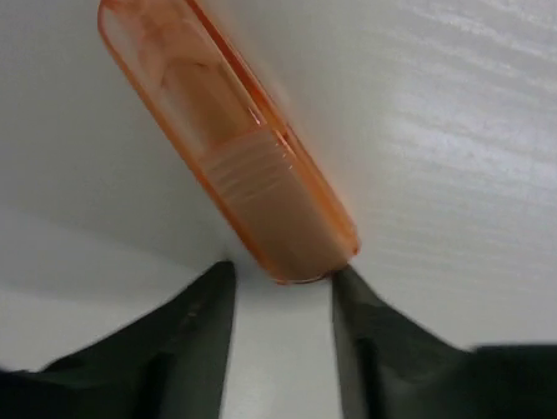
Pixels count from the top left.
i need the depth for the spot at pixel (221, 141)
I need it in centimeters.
10.7 cm
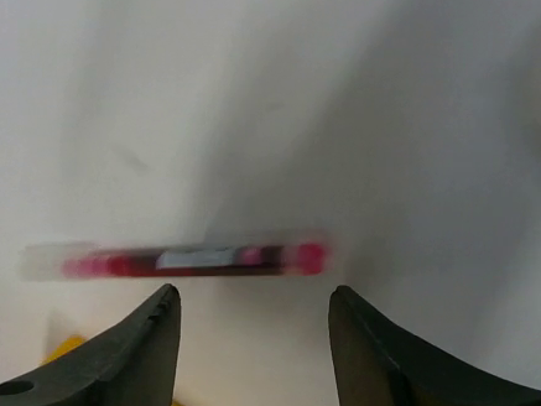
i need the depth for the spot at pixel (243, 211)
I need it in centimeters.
15.5 cm
